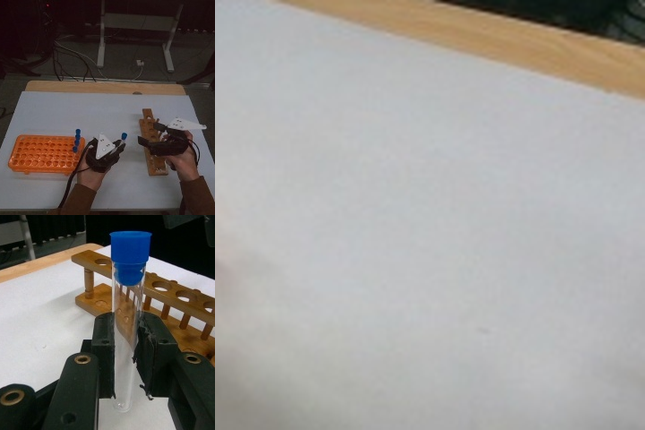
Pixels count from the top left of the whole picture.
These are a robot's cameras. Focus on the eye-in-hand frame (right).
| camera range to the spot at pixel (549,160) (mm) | 388 |
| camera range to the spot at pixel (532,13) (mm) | 1646 |
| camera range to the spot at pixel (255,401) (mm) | 274 |
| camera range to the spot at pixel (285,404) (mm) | 273 |
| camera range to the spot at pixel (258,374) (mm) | 285 |
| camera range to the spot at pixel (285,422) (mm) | 266 |
